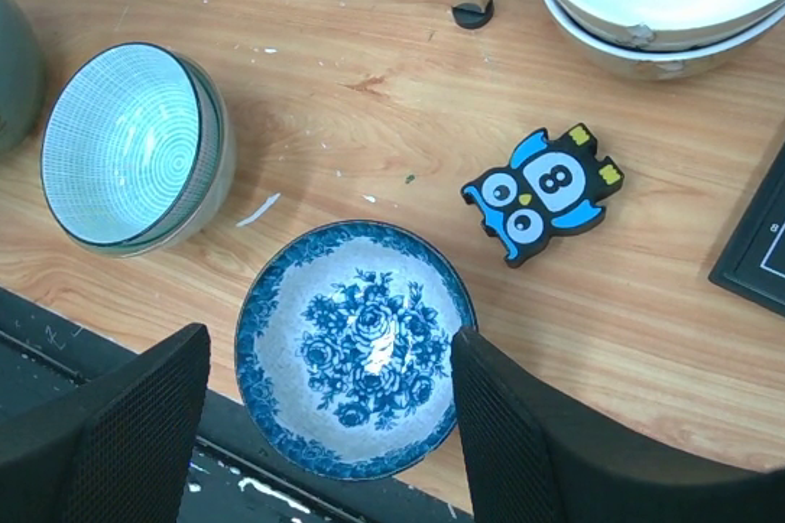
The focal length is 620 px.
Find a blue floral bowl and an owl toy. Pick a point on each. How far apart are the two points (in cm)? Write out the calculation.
Blue floral bowl: at (353, 275), depth ~ 32.9 cm
Owl toy: at (544, 194), depth ~ 30.8 cm
Difference in the image plane ~ 10.3 cm
Depth difference = 32.9 - 30.8 = 2.1 cm
Straight-line distance = sqrt(difference in the image plane**2 + depth difference**2) = sqrt(10.3**2 + 2.1**2) = 10.5 cm
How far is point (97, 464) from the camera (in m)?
0.084
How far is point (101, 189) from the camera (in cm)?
35.9
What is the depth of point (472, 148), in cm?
34.4
